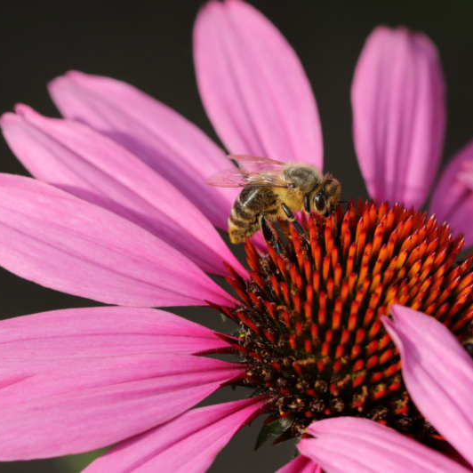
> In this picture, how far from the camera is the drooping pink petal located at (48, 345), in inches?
Approximately 3.6 in.
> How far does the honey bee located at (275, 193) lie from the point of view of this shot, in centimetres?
Estimated at 10.9 cm.
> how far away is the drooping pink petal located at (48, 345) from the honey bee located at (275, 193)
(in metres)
Looks like 0.031 m.
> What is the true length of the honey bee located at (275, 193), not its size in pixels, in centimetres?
About 1.5 cm.
